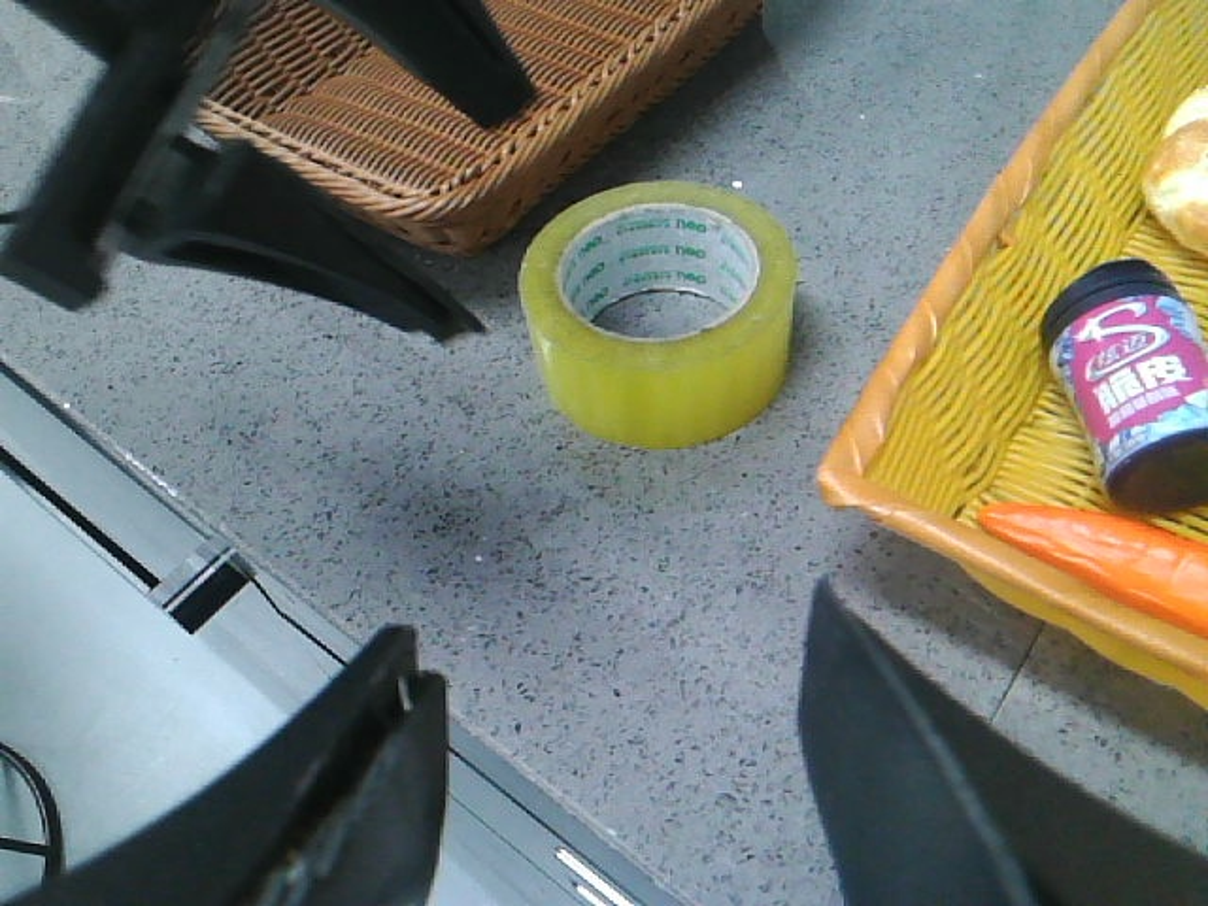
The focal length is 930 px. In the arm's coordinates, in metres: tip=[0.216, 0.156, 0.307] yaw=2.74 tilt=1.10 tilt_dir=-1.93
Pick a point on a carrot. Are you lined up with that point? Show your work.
Carrot: at (1146, 567)
Where the gripper would land if lowered vertically: below the picture
Offset right in the picture ≈ 0.148 m
Offset up in the picture ≈ 0.106 m
Picture right, in the arm's axes = (cos(yaw), sin(yaw)) = (cos(2.74), sin(2.74)) = (-0.920, 0.391)
Picture up, in the arm's axes = (-sin(yaw), cos(yaw)) = (-0.391, -0.920)
Move = offset right × picture right + offset up × picture up = 0.148 × (-0.920, 0.391) + 0.106 × (-0.391, -0.920) = (-0.178, -0.040) m
Target = tip + move = (0.216, 0.156) + (-0.178, -0.040) = (0.038, 0.116) m
Distance to move = √((-0.178)² + (-0.040)²) = 0.182 m
Lined up (within 0.02 m)? 0.182 ≥ 0.02, so no
